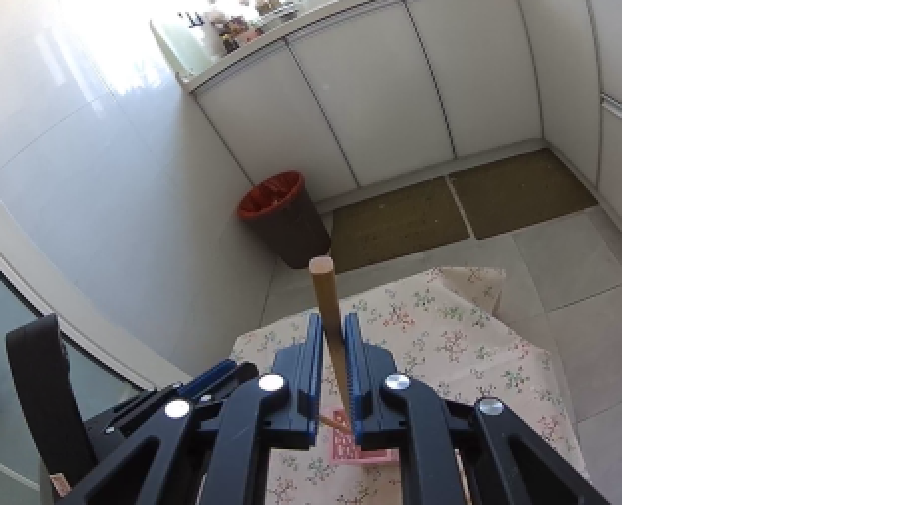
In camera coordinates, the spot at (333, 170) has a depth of one hundred fourteen centimetres.
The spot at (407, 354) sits forty-five centimetres from the camera.
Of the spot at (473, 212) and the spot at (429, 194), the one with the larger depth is the spot at (429, 194).
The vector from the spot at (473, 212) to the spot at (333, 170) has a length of fifty-five centimetres.
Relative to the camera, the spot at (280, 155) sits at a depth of one hundred twelve centimetres.
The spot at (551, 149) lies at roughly ninety centimetres from the camera.
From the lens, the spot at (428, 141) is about one hundred centimetres away.
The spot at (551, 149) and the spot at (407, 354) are one hundred eleven centimetres apart.
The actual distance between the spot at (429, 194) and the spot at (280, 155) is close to fifty-nine centimetres.
